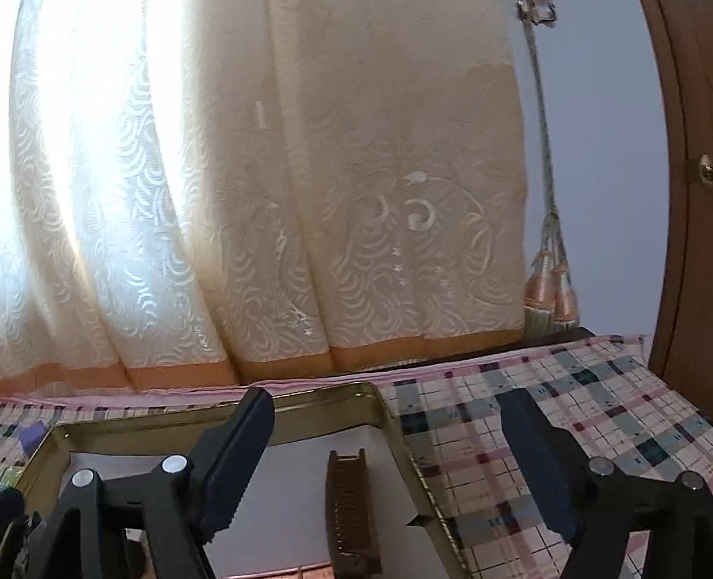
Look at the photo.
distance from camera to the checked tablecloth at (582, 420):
22.0 centimetres
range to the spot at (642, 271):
40.5 centimetres
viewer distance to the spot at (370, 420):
24.6 centimetres
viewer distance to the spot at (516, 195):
29.4 centimetres
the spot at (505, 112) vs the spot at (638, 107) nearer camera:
the spot at (505, 112)
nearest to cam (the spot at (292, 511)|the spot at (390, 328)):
the spot at (292, 511)
